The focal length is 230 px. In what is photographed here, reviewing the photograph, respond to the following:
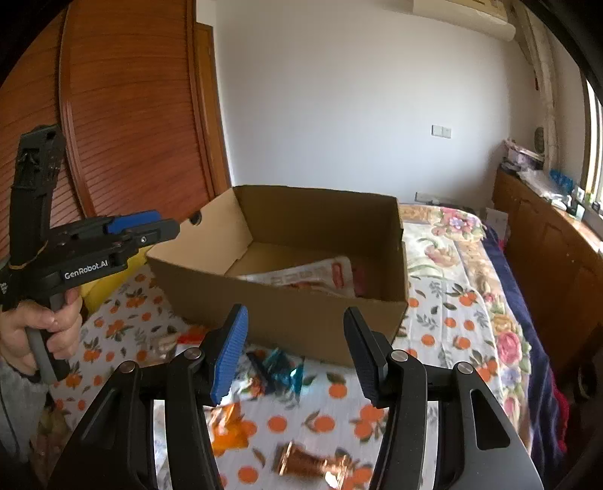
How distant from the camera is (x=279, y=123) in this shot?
1.846 meters

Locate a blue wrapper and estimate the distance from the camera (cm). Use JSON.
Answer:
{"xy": [279, 368], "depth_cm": 24.4}

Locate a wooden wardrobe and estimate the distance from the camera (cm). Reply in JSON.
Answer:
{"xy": [132, 113], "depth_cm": 62.4}

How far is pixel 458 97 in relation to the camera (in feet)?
3.898

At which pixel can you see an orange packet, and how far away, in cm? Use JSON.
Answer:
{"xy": [230, 426], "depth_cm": 18.2}

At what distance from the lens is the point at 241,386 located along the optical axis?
21.9 cm

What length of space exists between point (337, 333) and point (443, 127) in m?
1.955

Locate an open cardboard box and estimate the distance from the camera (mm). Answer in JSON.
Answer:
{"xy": [283, 320], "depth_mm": 224}

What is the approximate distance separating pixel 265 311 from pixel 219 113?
2.219 m

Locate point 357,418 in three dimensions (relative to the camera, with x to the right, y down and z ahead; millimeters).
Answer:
(66, 179, 191)

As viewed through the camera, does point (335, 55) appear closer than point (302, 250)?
No

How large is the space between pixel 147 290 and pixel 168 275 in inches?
7.31

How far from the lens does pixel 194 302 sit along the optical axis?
0.877ft

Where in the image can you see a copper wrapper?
(309, 464)

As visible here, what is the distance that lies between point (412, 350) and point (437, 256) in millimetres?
720

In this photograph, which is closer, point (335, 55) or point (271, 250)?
point (271, 250)

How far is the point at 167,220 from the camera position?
0.176m

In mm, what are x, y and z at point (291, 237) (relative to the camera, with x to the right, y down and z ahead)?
(-8, -22, 449)

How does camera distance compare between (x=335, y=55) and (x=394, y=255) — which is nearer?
(x=394, y=255)

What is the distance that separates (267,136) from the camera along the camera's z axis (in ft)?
6.407

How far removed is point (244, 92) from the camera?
1747mm

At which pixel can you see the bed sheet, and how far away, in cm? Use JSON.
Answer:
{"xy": [445, 324], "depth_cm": 27.2}

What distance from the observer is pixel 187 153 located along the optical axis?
3.252ft
